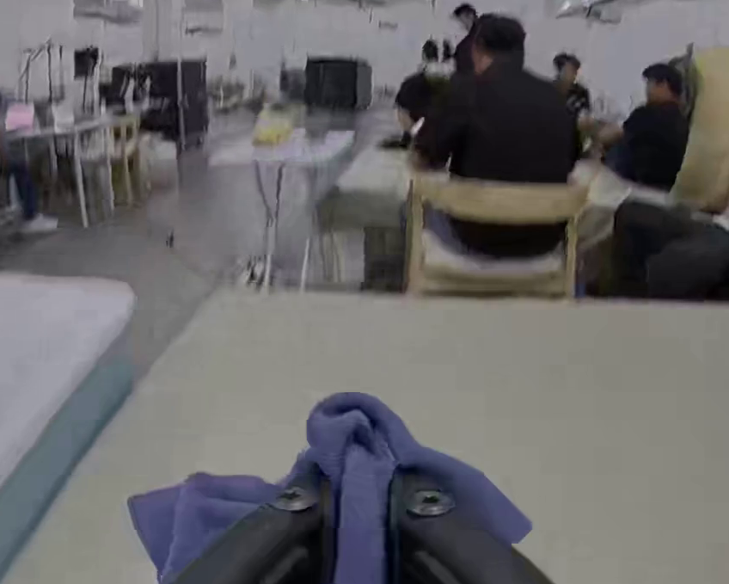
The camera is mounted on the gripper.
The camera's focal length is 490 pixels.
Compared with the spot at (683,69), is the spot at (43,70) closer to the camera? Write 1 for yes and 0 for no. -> 0
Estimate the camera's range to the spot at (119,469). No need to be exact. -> 0.6 metres
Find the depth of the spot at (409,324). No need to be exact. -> 1.0 metres
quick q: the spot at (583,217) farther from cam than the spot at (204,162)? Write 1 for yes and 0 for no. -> 0
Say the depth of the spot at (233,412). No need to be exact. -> 0.8 metres
